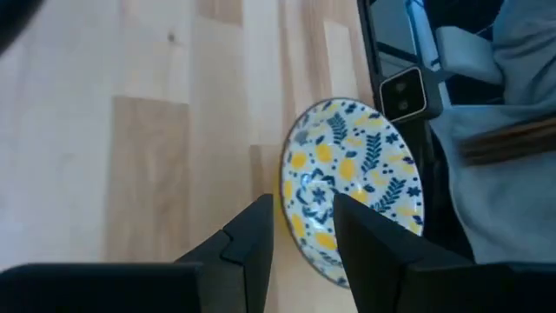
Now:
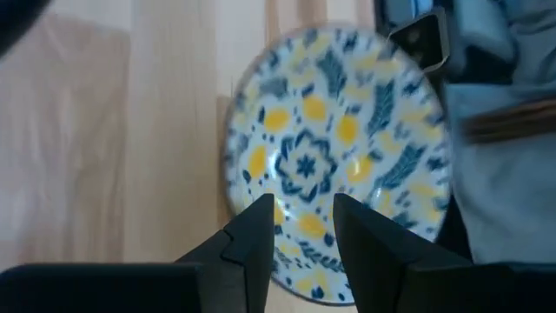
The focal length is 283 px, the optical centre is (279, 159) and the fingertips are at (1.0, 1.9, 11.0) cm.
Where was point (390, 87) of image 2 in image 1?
[378, 136]
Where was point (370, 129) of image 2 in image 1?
[364, 168]
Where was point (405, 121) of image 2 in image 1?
[389, 161]
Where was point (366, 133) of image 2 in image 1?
[361, 171]
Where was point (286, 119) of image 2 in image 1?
[304, 160]
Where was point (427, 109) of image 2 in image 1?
[405, 151]
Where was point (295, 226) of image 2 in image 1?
[315, 240]
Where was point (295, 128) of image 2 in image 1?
[311, 167]
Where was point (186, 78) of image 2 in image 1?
[228, 133]
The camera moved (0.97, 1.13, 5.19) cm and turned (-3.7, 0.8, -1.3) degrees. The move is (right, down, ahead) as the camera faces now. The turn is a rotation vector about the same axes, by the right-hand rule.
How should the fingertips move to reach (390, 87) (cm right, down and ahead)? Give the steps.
Match in image 1: (378, 136)
Lens distortion: small
Without the rotation = (378, 136) rotated by (3.7, -0.8, 1.3) degrees = (375, 120)
Shift in y = 120 − 87 = 33 px
Pixels from centre = 120 − 159 = -39 px
Depth = (focal length × move down − pixels from centre × move ahead) / shift = (283 × 1.13 − (-39) × 5.19) / 33 = (319.79 − (-202.41)) / 33 = 522.2 / 33 = 15.8 cm
Right of the camera = (x − centre x) × depth / focal length = (390 − 279) × 15.8 / 283 = 6.2 cm
Down from the camera = (y − centre y) × depth / focal length = (87 − 159) × 15.8 / 283 = -4.0 cm
From the fingertips = (right, down, depth) − fingertips = (6.2, -4.0, 15.8) − (1.0, 1.9, 11.0) = (5.2, -5.9, 4.8) cm
Between the fingers? no
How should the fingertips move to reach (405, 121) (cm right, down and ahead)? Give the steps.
Match in image 1: (389, 161)
Lens distortion: small
Without the rotation = (389, 161) rotated by (3.7, -0.8, 1.3) degrees = (385, 145)
Shift in y = 145 − 121 = 24 px
Pixels from centre = 145 − 159 = -14 px
Depth = (focal length × move down − pixels from centre × move ahead) / shift = (283 × 1.13 − (-14) × 5.19) / 24 = (319.79 − (-72.66)) / 24 = 392.45 / 24 = 16.4 cm
Right of the camera = (x − centre x) × depth / focal length = (405 − 279) × 16.4 / 283 = 7.3 cm
Down from the camera = (y − centre y) × depth / focal length = (121 − 159) × 16.4 / 283 = -2.2 cm
From the fingertips = (right, down, depth) − fingertips = (7.3, -2.2, 16.4) − (1.0, 1.9, 11.0) = (6.3, -4.1, 5.4) cm
Between the fingers? no
